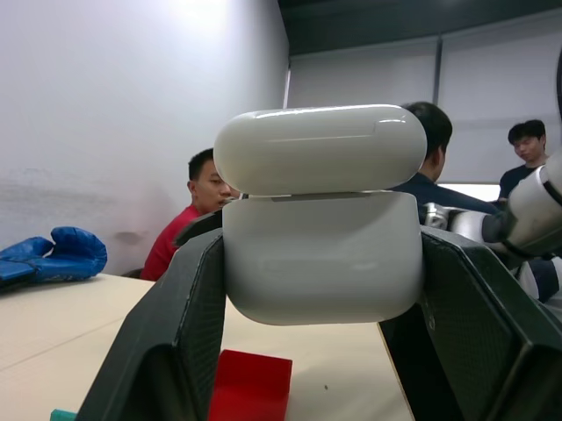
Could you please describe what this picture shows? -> A dark gripper holds a glossy white object above a pale table with a red box-like item and a shiny blue item on it, while people and part of a white robot arm are visible in the background.
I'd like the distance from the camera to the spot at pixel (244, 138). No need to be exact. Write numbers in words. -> eight centimetres
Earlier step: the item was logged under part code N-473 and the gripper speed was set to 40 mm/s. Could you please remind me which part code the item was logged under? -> The item was logged under part code N-473.
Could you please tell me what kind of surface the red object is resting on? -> It is resting on a pale, cream-coloured tabletop.
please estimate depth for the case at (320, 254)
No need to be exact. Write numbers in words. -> nine centimetres
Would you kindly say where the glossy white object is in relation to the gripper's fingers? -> Between the two dark fingers
